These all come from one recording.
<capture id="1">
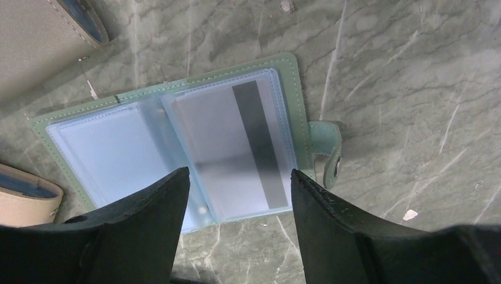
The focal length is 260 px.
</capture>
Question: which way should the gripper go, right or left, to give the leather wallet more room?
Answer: right

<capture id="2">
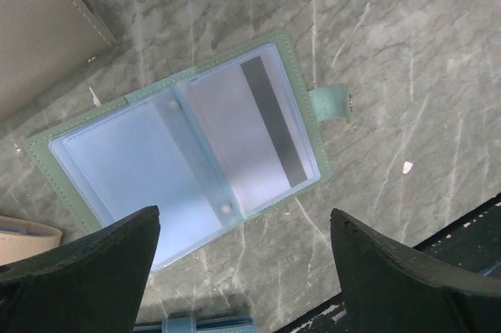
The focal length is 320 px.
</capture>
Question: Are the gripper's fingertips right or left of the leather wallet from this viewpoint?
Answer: right

